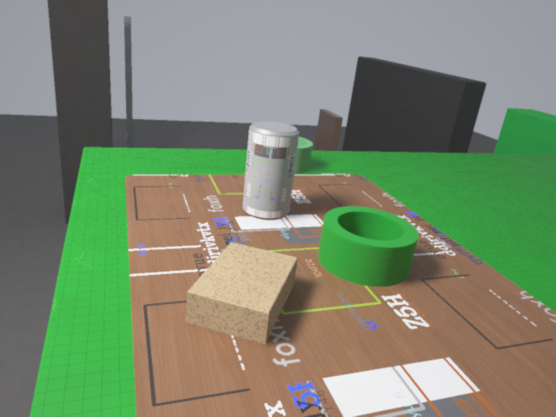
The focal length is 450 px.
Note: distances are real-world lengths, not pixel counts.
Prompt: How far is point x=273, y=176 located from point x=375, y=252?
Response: 18.0 centimetres

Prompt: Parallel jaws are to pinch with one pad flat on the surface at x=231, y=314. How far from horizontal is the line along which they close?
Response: 0°

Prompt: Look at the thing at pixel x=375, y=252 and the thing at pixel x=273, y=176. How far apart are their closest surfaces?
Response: 8.2 centimetres

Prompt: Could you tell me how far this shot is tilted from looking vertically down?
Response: 67°

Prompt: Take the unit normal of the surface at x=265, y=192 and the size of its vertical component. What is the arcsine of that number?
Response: 0°

